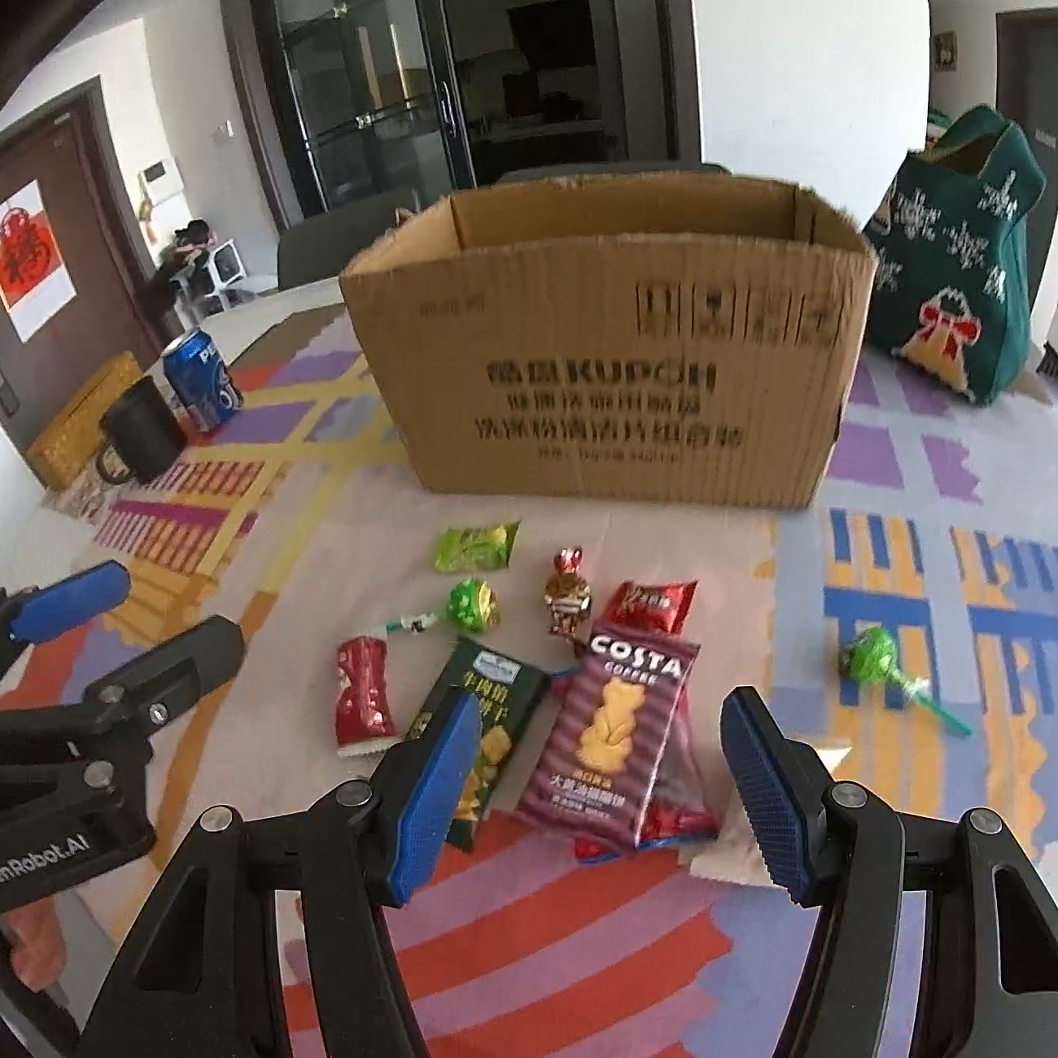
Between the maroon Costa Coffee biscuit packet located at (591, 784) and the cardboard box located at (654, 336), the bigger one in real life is the cardboard box.
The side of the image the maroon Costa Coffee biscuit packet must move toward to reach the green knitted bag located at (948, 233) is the right.
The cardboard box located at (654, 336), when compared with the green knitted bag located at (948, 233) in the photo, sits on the left.
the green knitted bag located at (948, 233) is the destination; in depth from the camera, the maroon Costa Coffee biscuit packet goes farther
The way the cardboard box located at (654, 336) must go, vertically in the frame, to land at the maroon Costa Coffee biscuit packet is down.
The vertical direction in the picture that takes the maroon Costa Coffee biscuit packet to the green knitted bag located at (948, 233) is up.
